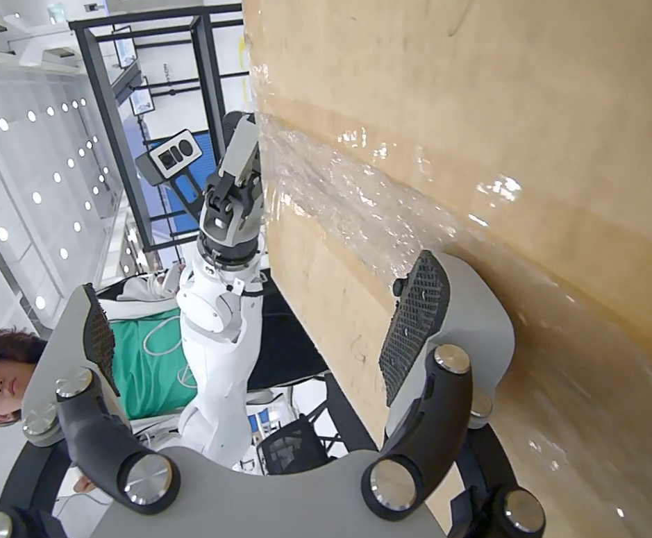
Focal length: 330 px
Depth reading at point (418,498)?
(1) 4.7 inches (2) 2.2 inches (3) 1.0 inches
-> (2) 2.2 inches
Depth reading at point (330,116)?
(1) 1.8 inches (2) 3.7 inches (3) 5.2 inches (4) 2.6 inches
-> (3) 5.2 inches
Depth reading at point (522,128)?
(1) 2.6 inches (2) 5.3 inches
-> (1) 2.6 inches
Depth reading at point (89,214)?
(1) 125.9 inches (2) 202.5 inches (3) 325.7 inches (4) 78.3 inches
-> (2) 202.5 inches
